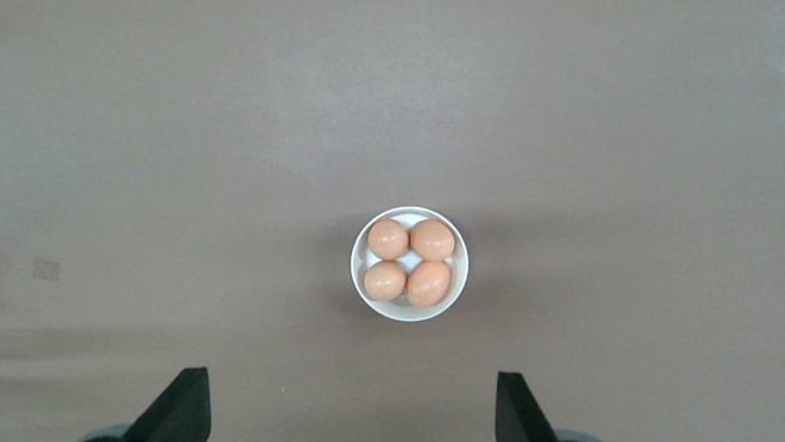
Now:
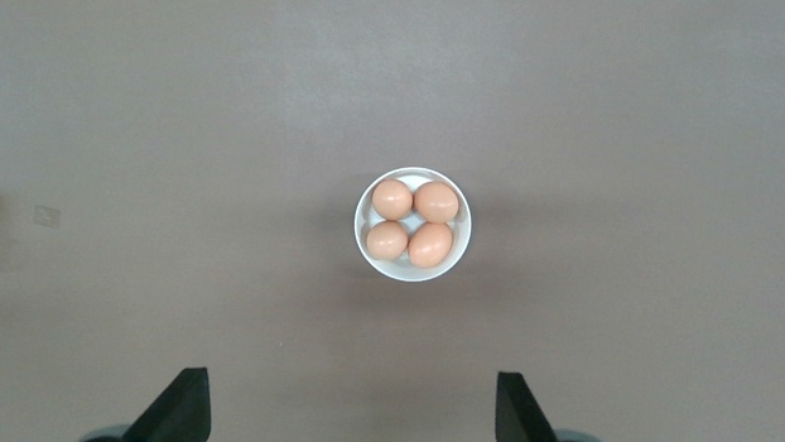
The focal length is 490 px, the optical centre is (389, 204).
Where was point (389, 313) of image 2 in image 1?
[391, 353]
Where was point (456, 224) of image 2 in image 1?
[453, 260]
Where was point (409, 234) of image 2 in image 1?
[407, 273]
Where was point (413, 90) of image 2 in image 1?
[404, 129]
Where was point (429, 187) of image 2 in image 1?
[424, 225]
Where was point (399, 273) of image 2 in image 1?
[398, 313]
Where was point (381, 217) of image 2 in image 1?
[378, 258]
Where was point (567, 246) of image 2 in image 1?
[567, 278]
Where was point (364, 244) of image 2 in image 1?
[361, 286]
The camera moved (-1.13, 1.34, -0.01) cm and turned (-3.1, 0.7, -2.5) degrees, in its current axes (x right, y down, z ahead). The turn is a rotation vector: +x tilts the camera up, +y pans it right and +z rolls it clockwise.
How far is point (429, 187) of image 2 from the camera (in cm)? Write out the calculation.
Same point in image 1: (424, 225)
Lens distortion: small
With the camera's turn undone = (424, 225) rotated by (3.1, -0.7, 2.5) degrees = (418, 200)
Parallax in y = 200 - 187 = 13 px
Pixels from centre = 200 - 204 = -4 px
Depth = (focal length * move down - pixels from centre * move ahead) / parallax = (490 * 1.34 - (-4) * (-0.01)) / 13 = (656.6 - 0.04) / 13 = 656.56 / 13 = 50.5 cm
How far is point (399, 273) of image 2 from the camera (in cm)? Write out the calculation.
Same point in image 1: (398, 313)
Lens distortion: small
With the camera's turn undone = (398, 313) rotated by (3.1, -0.7, 2.5) degrees = (388, 286)
Parallax in y = 286 - 273 = 13 px
Pixels from centre = 286 - 204 = 82 px
Depth = (focal length * move down - pixels from centre * move ahead) / parallax = (490 * 1.34 - 82 * (-0.01)) / 13 = (656.6 - (-0.82)) / 13 = 657.42 / 13 = 50.6 cm
